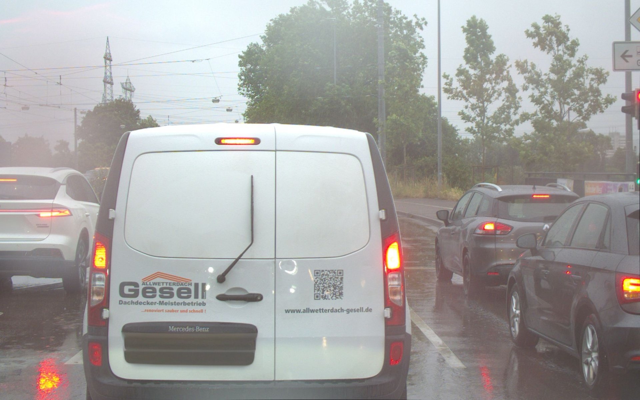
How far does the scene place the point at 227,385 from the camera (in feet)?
18.8

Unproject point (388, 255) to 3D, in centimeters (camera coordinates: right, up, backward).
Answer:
(36, -30, -582)

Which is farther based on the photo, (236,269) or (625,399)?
(625,399)

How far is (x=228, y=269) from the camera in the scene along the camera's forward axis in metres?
5.75

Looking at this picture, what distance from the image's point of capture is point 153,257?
19.0 ft

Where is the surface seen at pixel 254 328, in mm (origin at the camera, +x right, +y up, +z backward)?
(-321, -661, -5747)

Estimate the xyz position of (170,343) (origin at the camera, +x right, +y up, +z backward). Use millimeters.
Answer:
(-740, -737, -5738)

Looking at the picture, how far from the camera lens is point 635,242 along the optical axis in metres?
7.44

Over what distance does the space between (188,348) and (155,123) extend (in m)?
1.14

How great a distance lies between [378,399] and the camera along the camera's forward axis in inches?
226

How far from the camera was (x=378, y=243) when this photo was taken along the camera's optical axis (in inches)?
230

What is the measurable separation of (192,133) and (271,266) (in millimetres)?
796

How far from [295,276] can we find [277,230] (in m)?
0.25

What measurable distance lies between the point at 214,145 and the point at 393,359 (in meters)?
1.40

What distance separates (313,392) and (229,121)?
1.42 metres

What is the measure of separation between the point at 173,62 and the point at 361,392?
6.27ft

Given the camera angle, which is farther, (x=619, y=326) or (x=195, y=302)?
(x=619, y=326)

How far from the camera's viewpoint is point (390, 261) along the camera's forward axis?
6308mm

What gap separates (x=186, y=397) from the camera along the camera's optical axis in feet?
18.6

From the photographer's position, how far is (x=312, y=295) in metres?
5.76
